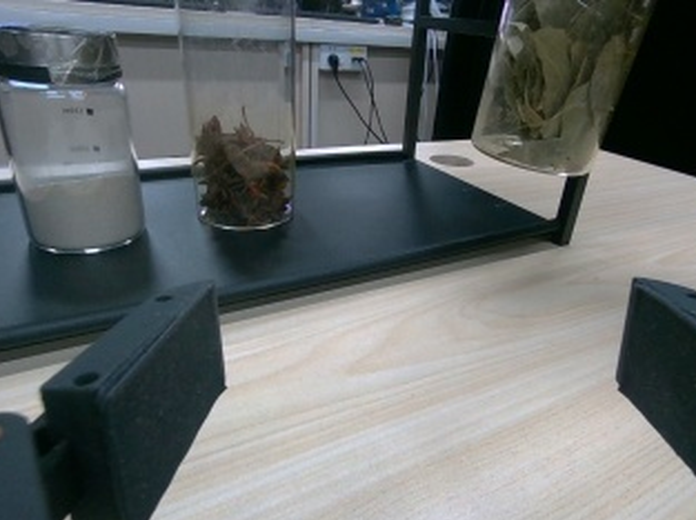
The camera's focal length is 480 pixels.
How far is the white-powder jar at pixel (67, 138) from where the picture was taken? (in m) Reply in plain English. The white-powder jar at pixel (67, 138) is at a depth of 0.228 meters.
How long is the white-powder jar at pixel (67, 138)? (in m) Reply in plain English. Lengthwise, the white-powder jar at pixel (67, 138) comes in at around 0.106 meters.
